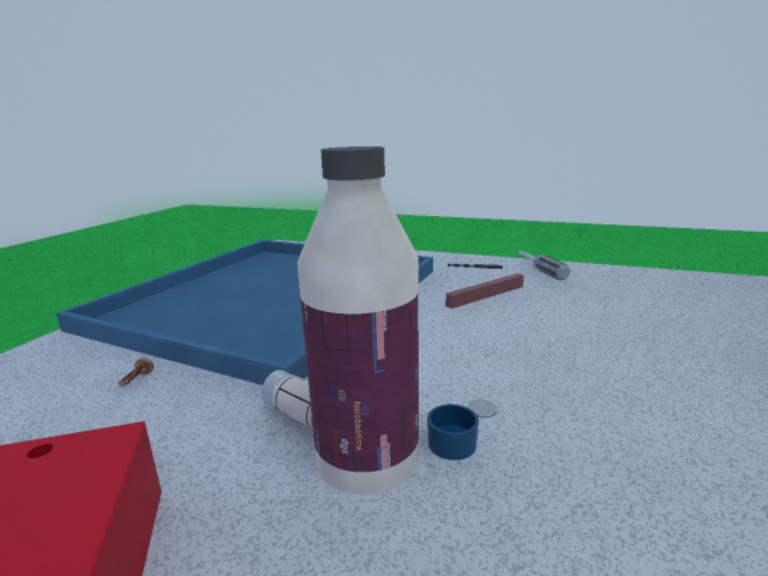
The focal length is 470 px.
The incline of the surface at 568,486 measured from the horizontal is 0°.
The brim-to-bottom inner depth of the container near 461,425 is 14 millimetres.
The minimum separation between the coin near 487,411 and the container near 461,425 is 19 millimetres.
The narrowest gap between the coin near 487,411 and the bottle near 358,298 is 49 millimetres.
